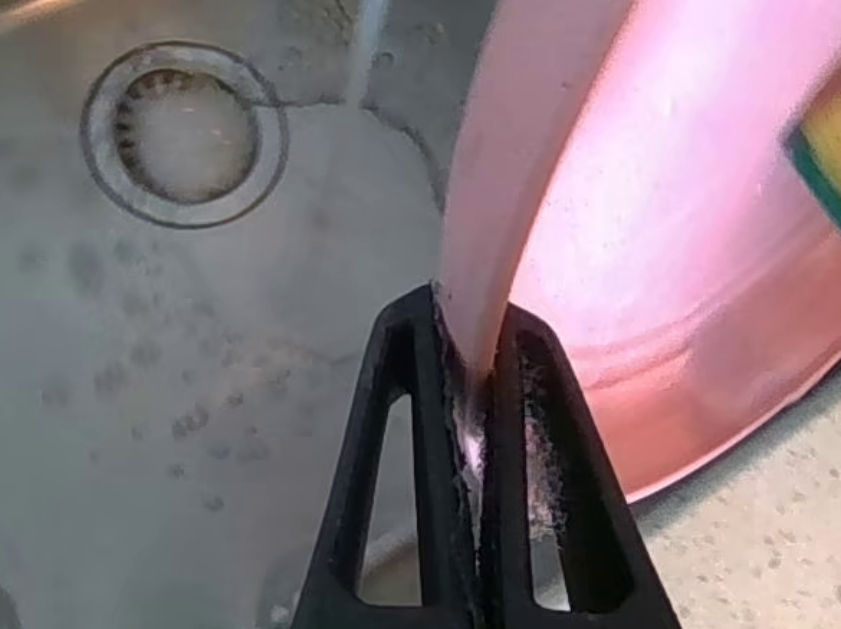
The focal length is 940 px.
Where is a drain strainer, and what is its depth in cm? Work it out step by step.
Location: (181, 109)
Opposite edges: (82, 134), (285, 134)
Apparent size = 285 - 82 = 203 px
Real size ≈ 11.7 cm
Depth = focal length * real size / apparent size = 940 * 11.7 / 203 = 54.2 cm
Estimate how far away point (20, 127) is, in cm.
52.4
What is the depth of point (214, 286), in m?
0.53
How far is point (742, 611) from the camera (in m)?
0.33
